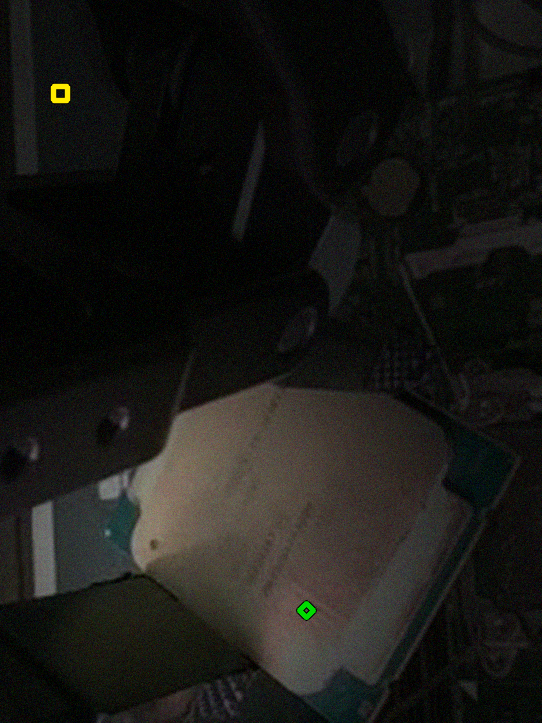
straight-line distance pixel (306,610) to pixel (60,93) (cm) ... 18
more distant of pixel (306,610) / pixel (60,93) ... pixel (60,93)
